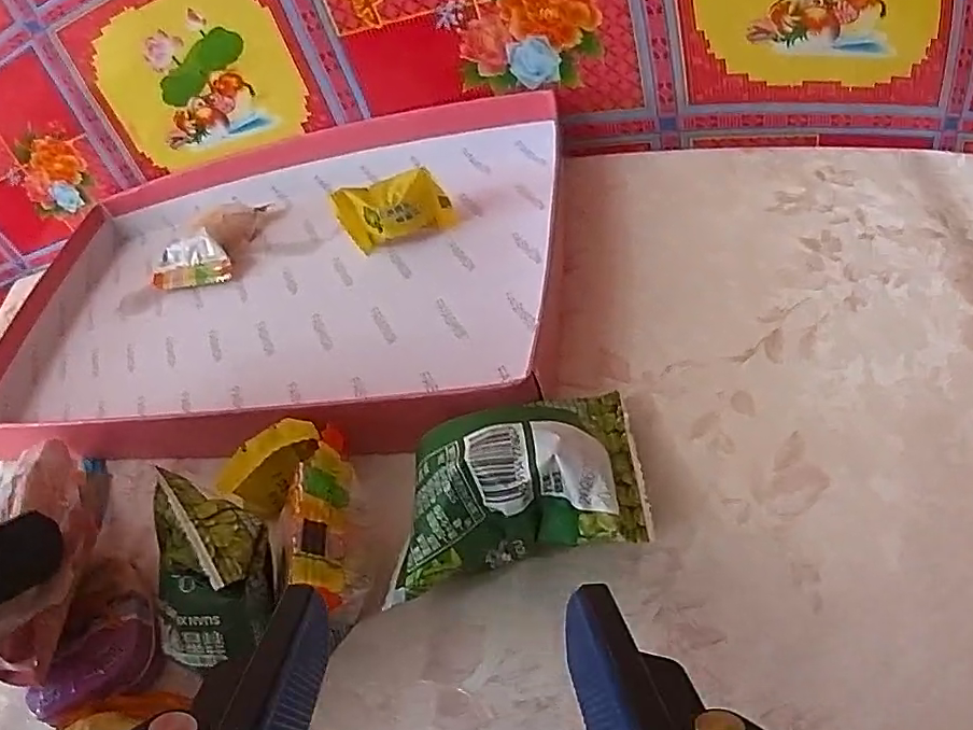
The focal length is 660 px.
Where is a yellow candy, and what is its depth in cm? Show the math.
Pixel: (405, 206)
Edges: (341, 225), (444, 192)
Apparent span = sqrt((444 - 341)^2 + (225 - 192)^2) = 108 px
True span ≈ 4.5 cm
Depth = focal length * true span / apparent span = 660 * 4.5 / 108 = 27.5 cm
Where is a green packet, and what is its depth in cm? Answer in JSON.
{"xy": [506, 482], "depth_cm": 15.1}
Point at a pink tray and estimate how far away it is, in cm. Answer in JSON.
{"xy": [435, 327], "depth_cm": 23.6}
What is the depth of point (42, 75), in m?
0.275
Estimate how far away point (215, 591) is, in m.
0.154
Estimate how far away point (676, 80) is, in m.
0.249
